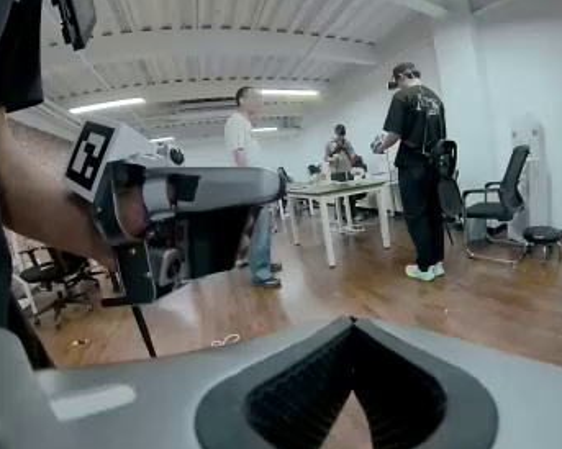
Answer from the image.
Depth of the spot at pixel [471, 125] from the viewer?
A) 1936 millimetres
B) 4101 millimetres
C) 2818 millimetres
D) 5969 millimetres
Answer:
A
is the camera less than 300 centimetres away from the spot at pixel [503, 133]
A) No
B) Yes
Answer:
B
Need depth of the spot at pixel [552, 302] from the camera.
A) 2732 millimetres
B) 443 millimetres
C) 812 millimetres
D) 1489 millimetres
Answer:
C
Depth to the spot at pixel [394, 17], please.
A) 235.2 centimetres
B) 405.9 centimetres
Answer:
A
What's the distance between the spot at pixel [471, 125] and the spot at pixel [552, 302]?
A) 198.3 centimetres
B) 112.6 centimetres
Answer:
A
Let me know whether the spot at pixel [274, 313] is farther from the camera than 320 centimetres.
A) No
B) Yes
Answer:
A
